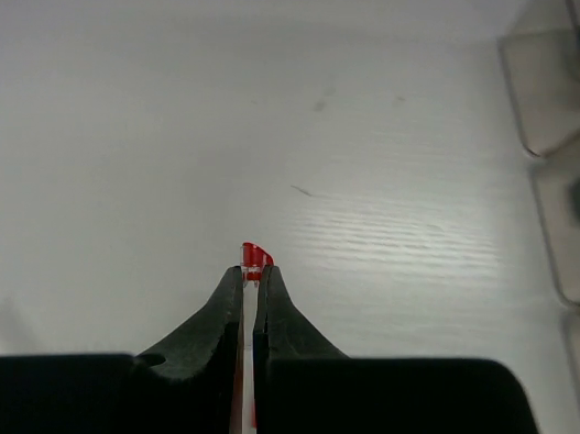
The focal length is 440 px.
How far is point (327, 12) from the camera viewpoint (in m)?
0.27

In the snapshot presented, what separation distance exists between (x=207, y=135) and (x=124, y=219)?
66mm

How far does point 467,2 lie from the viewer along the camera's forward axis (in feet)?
0.87

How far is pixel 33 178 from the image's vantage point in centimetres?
24.4

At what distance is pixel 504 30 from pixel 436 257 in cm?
14.2

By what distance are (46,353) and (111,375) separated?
22.7 cm

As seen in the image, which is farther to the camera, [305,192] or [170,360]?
[305,192]

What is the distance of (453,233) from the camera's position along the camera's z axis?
23.0 cm

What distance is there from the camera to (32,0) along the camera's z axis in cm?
27.5

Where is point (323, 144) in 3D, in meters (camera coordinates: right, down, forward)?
(0.018, -0.040, 0.245)

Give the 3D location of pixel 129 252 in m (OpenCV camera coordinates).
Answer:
(-0.087, 0.019, 0.232)

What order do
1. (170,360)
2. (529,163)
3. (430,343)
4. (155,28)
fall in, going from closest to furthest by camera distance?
(170,360) → (430,343) → (529,163) → (155,28)

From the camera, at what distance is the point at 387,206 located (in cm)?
23.5

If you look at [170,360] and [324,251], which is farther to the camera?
[324,251]

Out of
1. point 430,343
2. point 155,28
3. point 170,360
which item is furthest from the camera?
point 155,28

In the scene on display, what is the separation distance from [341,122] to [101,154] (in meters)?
0.14

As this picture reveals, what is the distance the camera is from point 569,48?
0.728 feet

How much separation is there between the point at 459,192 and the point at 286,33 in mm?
138

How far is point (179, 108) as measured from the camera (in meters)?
0.25

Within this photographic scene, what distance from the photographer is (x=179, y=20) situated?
26.8cm

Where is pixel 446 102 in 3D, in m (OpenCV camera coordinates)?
(0.088, -0.064, 0.249)

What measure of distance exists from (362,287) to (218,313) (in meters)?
0.14
